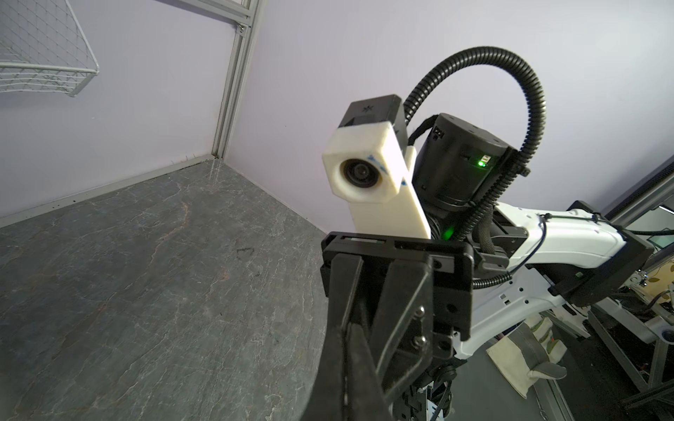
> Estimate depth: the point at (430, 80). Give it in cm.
14.3 centimeters.
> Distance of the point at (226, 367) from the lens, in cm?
38.1 centimeters.
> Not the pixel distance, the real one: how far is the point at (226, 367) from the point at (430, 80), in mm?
459 millimeters.
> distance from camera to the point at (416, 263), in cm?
12.9 centimeters.
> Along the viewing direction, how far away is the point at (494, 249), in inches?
8.8 inches.
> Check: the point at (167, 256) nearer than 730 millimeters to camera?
Yes.
